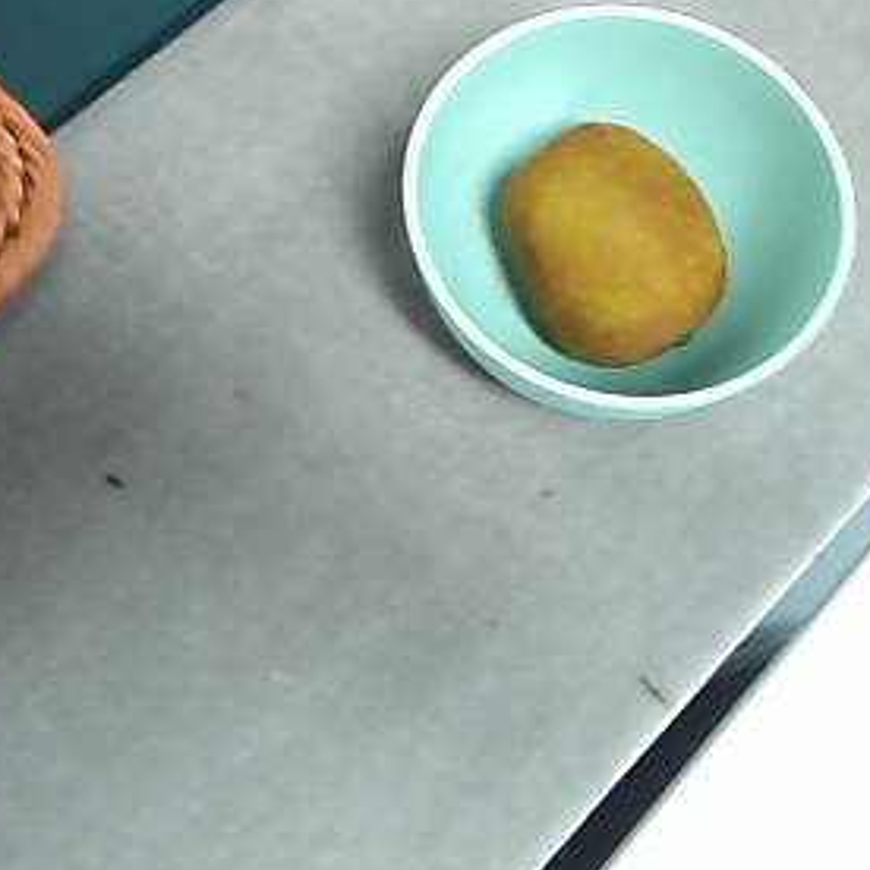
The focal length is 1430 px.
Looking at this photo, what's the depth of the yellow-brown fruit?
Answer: about 0.388 m
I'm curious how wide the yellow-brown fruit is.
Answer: about 0.057 m
